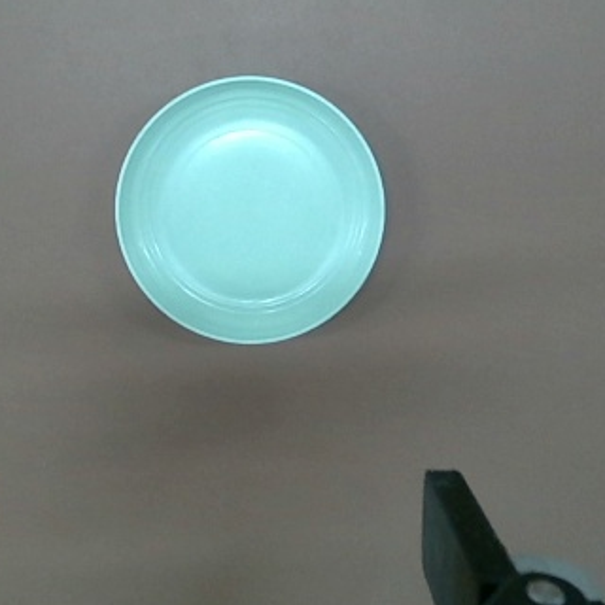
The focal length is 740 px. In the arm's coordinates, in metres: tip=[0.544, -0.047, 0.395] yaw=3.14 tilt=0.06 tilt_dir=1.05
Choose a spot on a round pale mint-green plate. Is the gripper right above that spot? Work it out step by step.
Round pale mint-green plate: pixel (252, 190)
Spot straight below the gripper: (257, 218)
Error right in the image ≈ -0.004 m
Error up in the image ≈ 0.022 m
Image right, in the arm's axes = (cos(yaw), sin(yaw)) = (cos(3.14), sin(3.14)) = (-1.000, 0.002)
Image up, in the arm's axes = (-sin(yaw), cos(yaw)) = (-0.002, -1.000)
Move = error right * image right + error up * image up = -0.004 * (-1.000, 0.002) + 0.022 * (-0.002, -1.000) = (0.004, -0.022) m
Goal = tip + move = (0.544, -0.047) + (0.004, -0.022) = (0.548, -0.069) m
Length of the move = sqrt(0.004^2 + (-0.022)^2) = 0.022 m
Lined up (within 0.02 m)? 0.022 >= 0.02, so no
